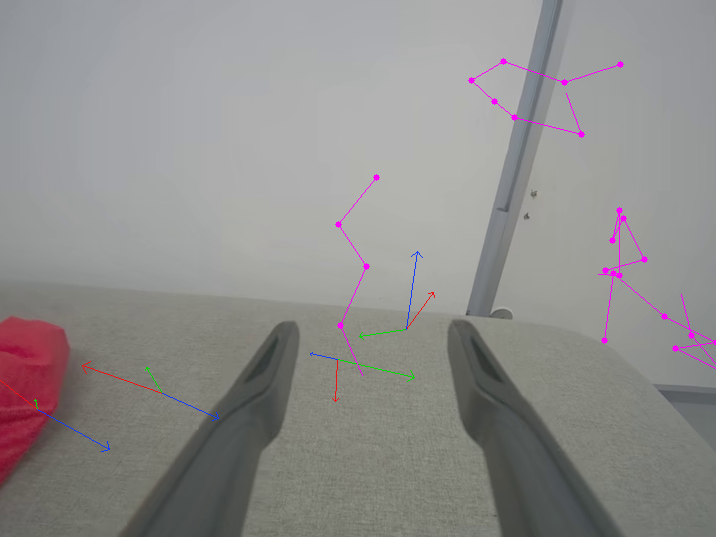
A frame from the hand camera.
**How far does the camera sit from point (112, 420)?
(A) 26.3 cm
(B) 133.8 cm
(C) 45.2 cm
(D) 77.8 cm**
(A)

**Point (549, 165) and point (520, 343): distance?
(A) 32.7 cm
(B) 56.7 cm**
(A)

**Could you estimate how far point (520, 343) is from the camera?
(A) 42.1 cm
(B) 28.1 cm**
(A)

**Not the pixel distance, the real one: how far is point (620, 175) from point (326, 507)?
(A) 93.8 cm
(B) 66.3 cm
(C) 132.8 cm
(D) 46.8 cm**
(B)

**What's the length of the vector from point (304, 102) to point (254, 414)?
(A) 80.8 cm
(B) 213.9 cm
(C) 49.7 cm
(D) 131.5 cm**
(C)

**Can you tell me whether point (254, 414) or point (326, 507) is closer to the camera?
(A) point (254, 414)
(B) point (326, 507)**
(A)

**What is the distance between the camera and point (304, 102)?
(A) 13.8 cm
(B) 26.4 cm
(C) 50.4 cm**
(C)

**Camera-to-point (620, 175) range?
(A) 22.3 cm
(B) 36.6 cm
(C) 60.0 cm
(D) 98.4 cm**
(C)

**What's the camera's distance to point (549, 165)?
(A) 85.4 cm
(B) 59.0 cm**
(B)

